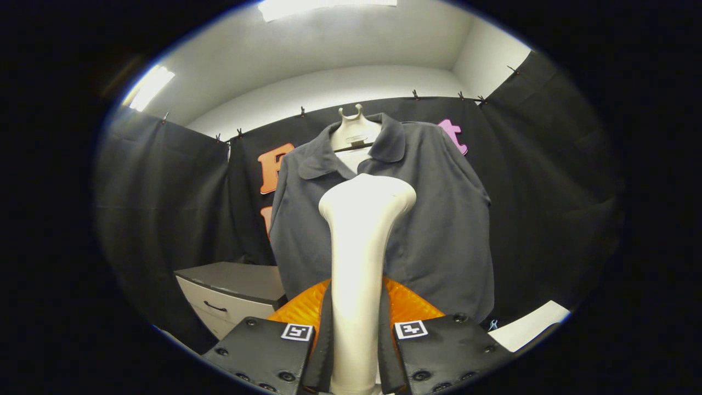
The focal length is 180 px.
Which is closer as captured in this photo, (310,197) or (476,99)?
(310,197)

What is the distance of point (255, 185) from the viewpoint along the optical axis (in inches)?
42.72

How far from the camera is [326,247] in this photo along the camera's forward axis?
32.7cm

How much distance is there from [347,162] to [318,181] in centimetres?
7.3

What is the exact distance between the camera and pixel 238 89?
5.191ft

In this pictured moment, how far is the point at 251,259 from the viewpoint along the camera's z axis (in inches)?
42.55

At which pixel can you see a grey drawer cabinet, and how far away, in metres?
(230, 291), 0.338 metres

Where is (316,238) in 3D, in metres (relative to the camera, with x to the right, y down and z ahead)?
(-0.075, 0.075, 0.334)

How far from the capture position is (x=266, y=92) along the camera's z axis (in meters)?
1.637

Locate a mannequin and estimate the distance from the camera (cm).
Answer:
[355, 131], 39.6 cm

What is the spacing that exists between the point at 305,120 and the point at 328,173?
99.3 cm

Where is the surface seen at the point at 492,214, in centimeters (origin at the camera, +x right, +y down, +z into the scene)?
(76.0, 6.4, 78.3)

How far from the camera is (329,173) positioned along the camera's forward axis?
35.1cm

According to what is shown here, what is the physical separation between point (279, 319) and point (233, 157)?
1512mm

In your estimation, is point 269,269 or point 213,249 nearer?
point 269,269

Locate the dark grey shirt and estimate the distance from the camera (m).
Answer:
(439, 219), 0.297 m

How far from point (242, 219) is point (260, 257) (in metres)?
0.334

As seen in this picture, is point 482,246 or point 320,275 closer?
point 482,246

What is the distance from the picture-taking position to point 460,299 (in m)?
0.251

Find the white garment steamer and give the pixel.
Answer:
(364, 241)

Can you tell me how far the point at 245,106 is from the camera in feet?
5.362
